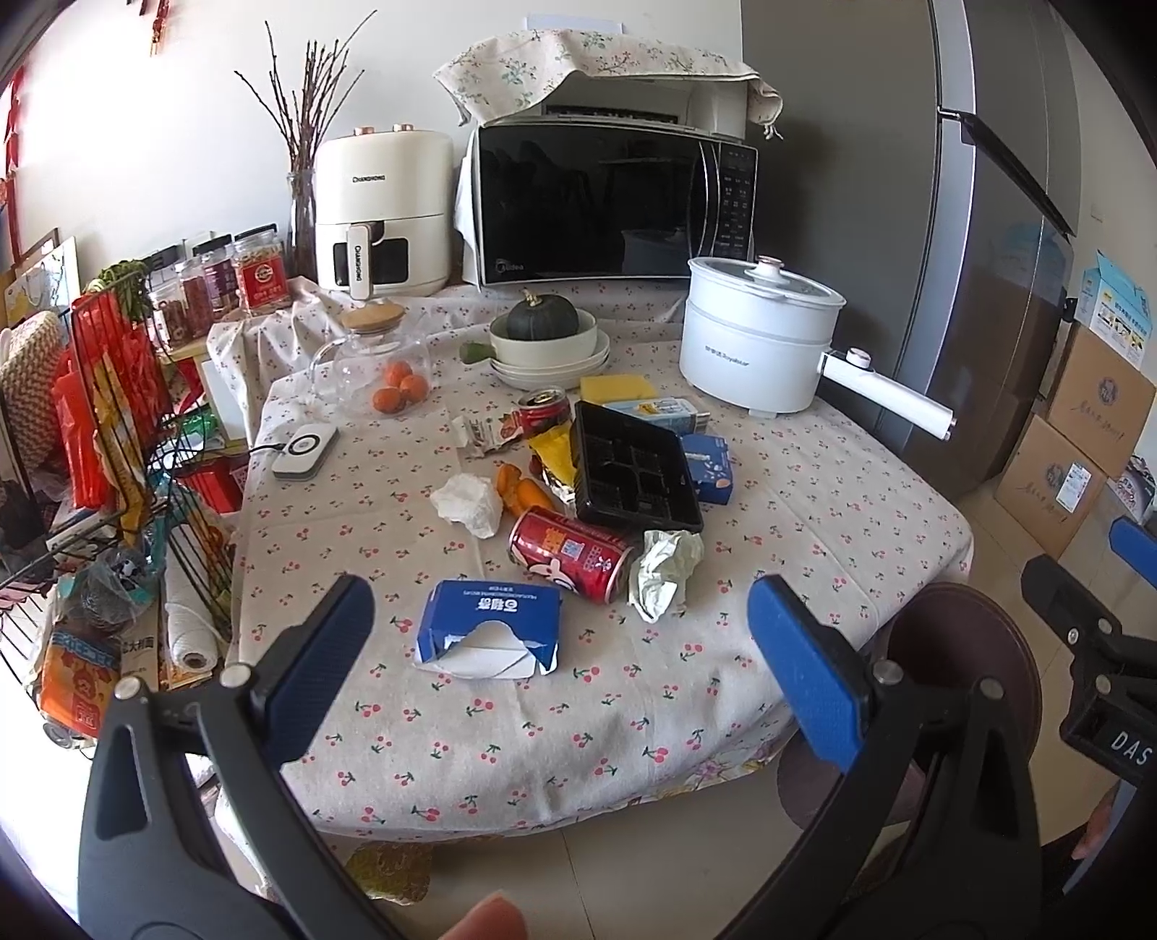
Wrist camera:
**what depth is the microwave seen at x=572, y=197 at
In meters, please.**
0.559

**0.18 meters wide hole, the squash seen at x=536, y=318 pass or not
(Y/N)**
Y

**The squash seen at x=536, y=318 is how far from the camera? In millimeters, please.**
571

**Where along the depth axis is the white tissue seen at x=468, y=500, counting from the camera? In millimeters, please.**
374

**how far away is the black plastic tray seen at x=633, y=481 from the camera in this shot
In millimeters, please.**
370

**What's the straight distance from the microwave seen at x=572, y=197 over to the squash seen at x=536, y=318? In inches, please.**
7.6

